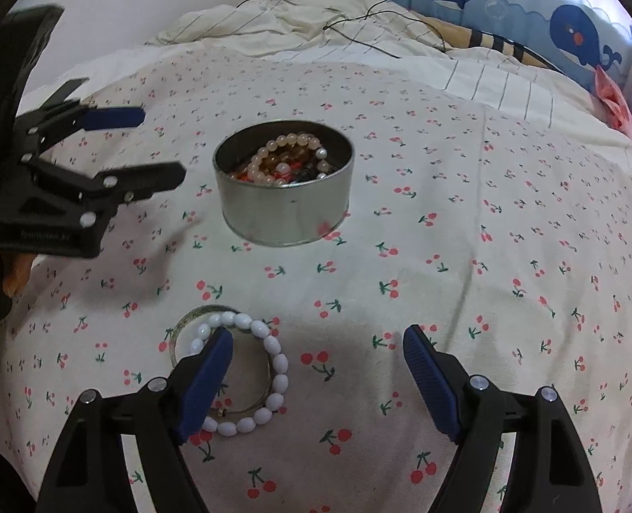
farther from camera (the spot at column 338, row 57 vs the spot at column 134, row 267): The spot at column 338, row 57
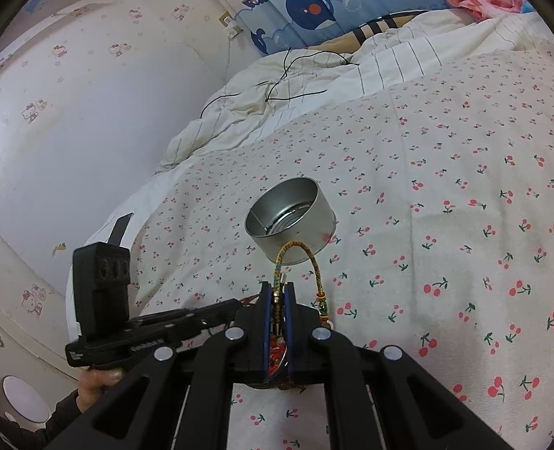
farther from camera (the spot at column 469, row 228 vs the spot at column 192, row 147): The spot at column 192, row 147
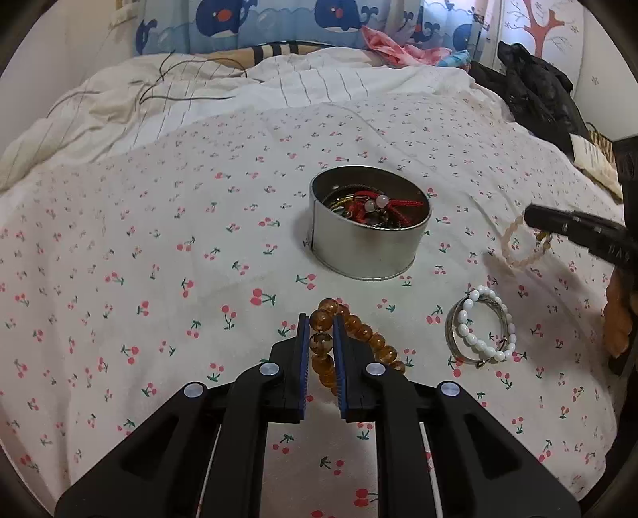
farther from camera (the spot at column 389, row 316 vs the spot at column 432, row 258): The spot at column 432, row 258
